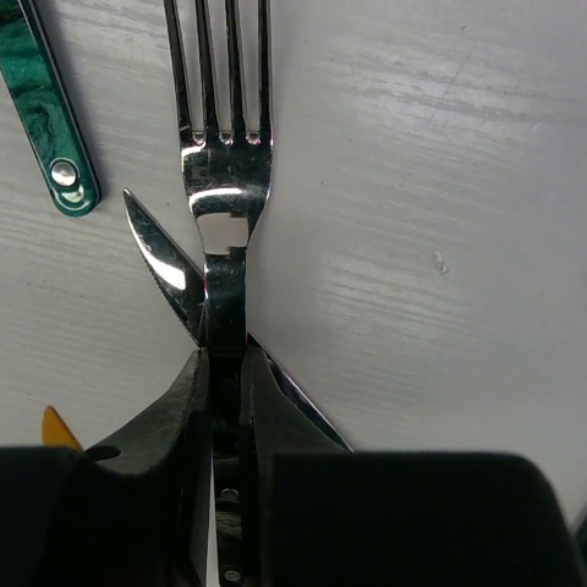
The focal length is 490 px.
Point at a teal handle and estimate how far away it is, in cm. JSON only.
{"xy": [38, 98], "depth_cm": 11.7}
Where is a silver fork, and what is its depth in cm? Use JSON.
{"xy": [221, 159], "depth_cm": 12.3}
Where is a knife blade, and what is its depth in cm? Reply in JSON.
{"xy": [154, 251], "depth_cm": 13.8}
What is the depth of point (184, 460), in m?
0.068
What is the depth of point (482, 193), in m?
0.130
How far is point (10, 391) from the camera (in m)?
0.162
